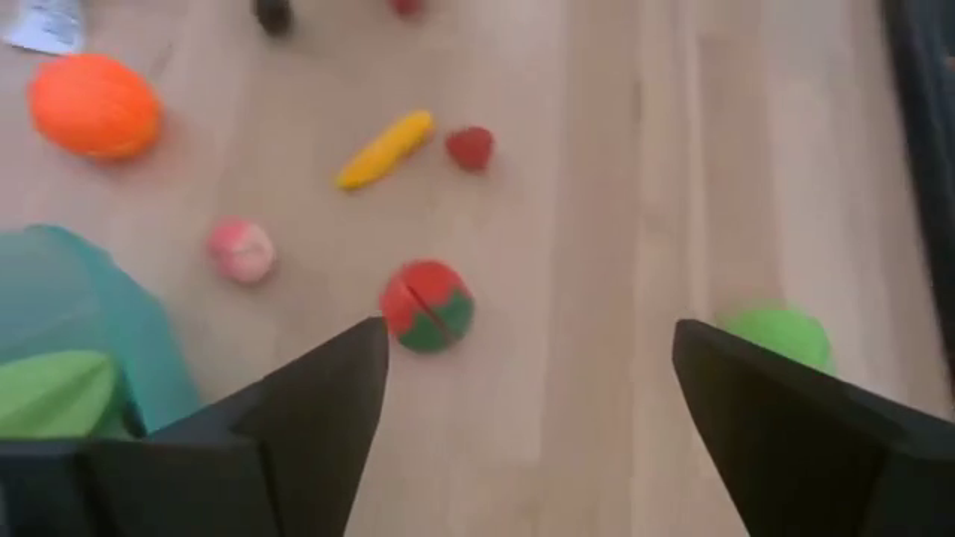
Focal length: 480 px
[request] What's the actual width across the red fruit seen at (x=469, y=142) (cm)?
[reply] 2.5 centimetres wide.
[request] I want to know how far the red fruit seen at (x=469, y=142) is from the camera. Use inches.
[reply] It's roughly 10.5 inches from the lens.
